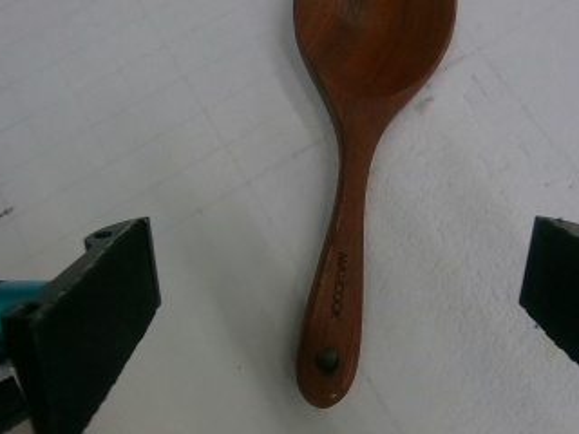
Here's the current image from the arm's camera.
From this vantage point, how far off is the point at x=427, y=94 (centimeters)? 18 centimeters
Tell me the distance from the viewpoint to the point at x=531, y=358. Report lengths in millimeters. 154 millimeters
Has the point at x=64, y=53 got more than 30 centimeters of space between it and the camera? No
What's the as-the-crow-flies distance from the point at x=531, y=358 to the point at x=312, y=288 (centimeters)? 9 centimeters
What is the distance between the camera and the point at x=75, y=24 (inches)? 7 inches
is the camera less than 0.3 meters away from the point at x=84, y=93 Yes
